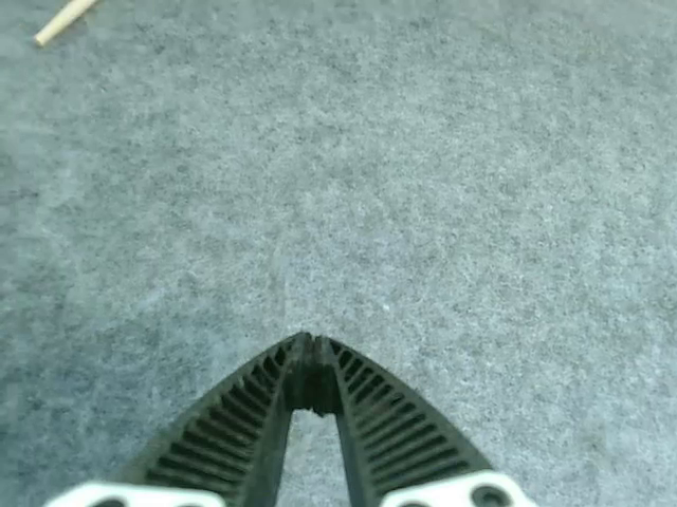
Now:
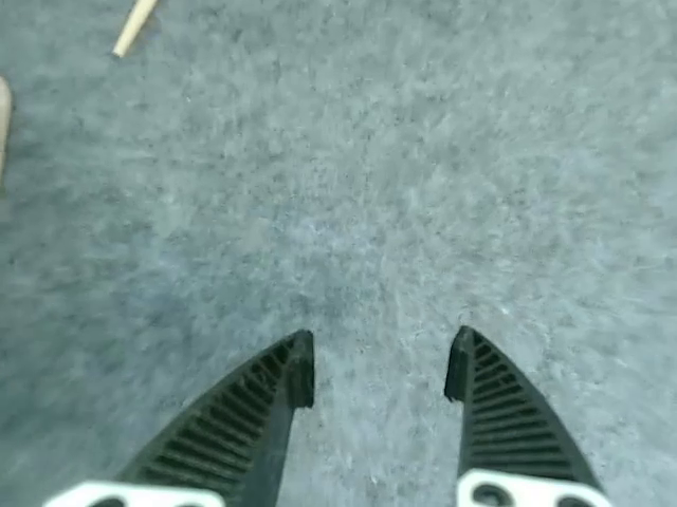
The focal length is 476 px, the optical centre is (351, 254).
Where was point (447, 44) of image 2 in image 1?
[348, 90]
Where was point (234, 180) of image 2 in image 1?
[137, 165]
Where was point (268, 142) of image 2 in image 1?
[176, 137]
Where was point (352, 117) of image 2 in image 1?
[259, 130]
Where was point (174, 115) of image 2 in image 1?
[85, 102]
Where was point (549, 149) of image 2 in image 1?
[428, 181]
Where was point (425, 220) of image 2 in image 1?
[319, 222]
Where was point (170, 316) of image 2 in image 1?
[43, 283]
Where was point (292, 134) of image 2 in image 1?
[201, 135]
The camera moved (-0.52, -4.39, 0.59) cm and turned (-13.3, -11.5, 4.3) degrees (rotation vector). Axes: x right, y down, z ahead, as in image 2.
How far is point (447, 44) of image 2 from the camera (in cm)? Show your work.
In image 1: (348, 90)
Lens distortion: small
Without the rotation = (348, 90) rotated by (13.3, 11.5, -4.3) degrees = (432, -55)
Shift in y = -55 − 44 = -99 px
Pixels from centre = -55 − 254 = -309 px
Depth = (focal length × move down − pixels from centre × move ahead) ÷ shift = (476 × (-4.39) − (-309) × 0.59) ÷ (-99) = (-2089.64 − (-182.31)) ÷ (-99) = -1907.33 ÷ (-99) = 19.3 cm
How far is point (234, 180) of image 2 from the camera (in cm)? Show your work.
In image 1: (137, 165)
Lens distortion: small
Without the rotation = (137, 165) rotated by (13.3, 11.5, -4.3) degrees = (224, 67)
Shift in y = 67 − 180 = -113 px
Pixels from centre = 67 − 254 = -187 px
Depth = (focal length × move down − pixels from centre × move ahead) ÷ shift = (476 × (-4.39) − (-187) × 0.59) ÷ (-113) = (-2089.64 − (-110.33)) ÷ (-113) = -1979.31 ÷ (-113) = 17.5 cm
